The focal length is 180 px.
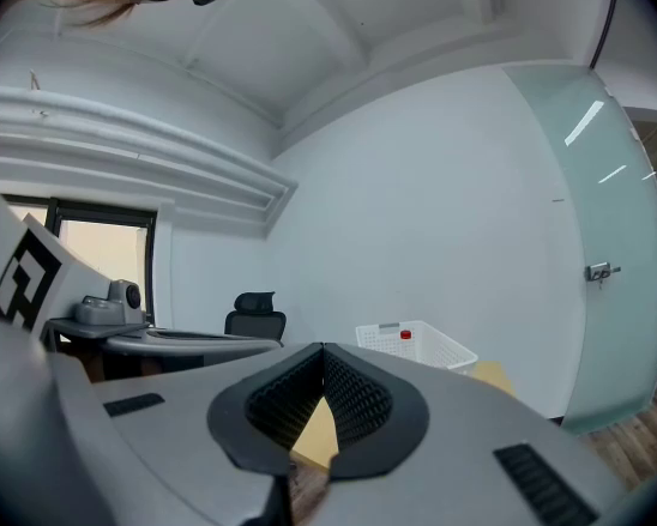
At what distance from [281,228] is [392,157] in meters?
1.163

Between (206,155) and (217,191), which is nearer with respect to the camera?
(206,155)

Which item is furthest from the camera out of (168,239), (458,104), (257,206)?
(257,206)

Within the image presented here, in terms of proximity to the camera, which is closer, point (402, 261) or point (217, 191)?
point (402, 261)

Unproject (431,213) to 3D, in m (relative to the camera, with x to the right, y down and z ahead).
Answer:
(0.622, -0.291, 0.994)

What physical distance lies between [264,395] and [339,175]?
4.886ft

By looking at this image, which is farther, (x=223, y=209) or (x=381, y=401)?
(x=223, y=209)

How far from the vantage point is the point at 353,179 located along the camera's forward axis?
1.286 metres

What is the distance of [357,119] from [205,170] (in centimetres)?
129.1

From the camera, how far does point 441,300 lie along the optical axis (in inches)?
37.95

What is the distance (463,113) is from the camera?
2.663 ft

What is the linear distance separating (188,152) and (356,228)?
1340 millimetres

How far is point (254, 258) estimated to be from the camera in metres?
1.735

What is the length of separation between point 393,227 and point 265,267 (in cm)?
131.1

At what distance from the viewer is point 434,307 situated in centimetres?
98.5

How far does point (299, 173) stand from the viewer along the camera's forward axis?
160.1cm

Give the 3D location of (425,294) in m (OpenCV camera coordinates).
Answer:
(0.578, 0.192, 1.019)

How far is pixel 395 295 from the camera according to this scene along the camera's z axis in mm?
1123

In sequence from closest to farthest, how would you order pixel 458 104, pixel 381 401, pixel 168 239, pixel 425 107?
pixel 381 401, pixel 458 104, pixel 425 107, pixel 168 239

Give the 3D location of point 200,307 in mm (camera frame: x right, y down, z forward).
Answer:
(-1014, 366, 1267)

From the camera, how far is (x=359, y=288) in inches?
49.79

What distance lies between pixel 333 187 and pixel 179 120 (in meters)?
1.540

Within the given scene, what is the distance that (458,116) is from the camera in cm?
83.3
